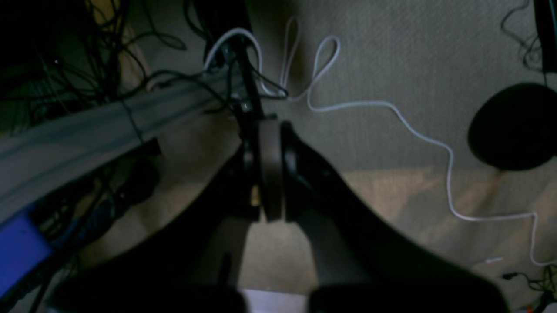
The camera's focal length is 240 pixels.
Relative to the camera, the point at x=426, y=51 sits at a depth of 20.3 inches.
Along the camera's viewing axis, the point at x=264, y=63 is 24.0 inches out.
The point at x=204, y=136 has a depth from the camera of 31.5 inches.
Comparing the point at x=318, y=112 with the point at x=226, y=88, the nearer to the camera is the point at x=226, y=88.
